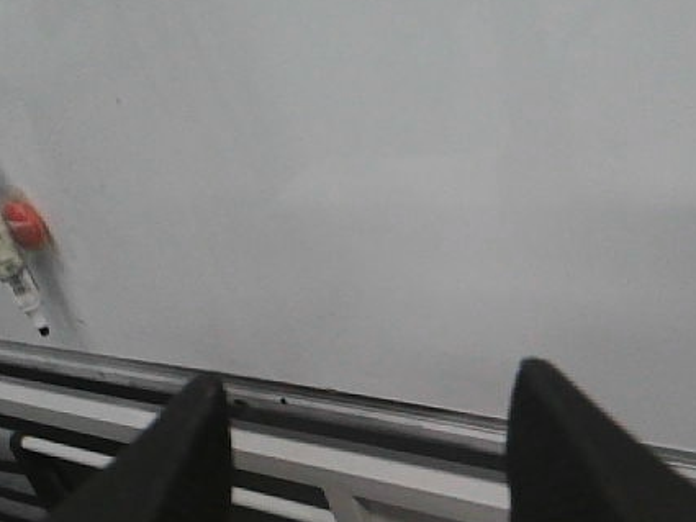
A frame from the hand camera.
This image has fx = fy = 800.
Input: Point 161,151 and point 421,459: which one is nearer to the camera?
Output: Point 161,151.
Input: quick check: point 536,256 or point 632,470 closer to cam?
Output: Point 632,470.
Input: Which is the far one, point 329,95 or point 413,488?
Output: Point 413,488.
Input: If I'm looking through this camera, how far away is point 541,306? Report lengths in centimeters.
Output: 30.1 cm.
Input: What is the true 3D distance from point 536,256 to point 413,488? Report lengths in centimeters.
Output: 16.7 cm.
